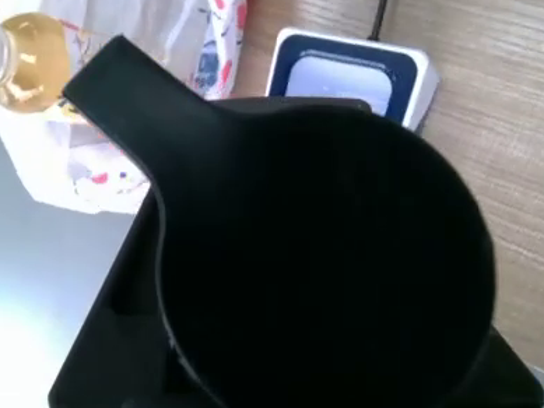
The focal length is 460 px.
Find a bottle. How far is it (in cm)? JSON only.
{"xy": [7, 57], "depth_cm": 28.0}
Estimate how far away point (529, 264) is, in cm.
29.4
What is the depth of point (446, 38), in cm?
31.3
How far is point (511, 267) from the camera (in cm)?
29.9
